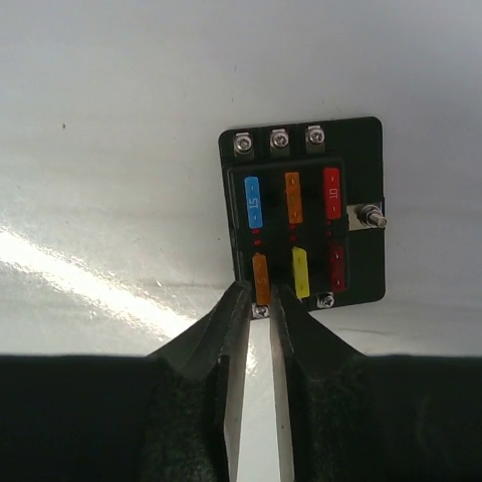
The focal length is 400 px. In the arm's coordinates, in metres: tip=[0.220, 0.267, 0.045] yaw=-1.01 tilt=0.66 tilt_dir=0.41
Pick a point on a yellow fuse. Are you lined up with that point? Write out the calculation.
Yellow fuse: pixel (300, 268)
Going straight down, the gripper lands at: (249, 282)
Error right in the image ~ 0.021 m
Error up in the image ~ 0.005 m
Image right, in the arm's axes = (cos(yaw), sin(yaw)) = (cos(-1.01), sin(-1.01)) = (0.532, -0.847)
Image up, in the arm's axes = (-sin(yaw), cos(yaw)) = (0.847, 0.532)
Move = error right * image right + error up * image up = 0.021 * (0.532, -0.847) + 0.005 * (0.847, 0.532) = (0.015, -0.015) m
Goal = tip + move = (0.220, 0.267) + (0.015, -0.015) = (0.235, 0.252) m
Distance to move = sqrt(0.015**2 + (-0.015)**2) = 0.021 m
Lined up (within 0.02 m)? 0.021 >= 0.02, so no
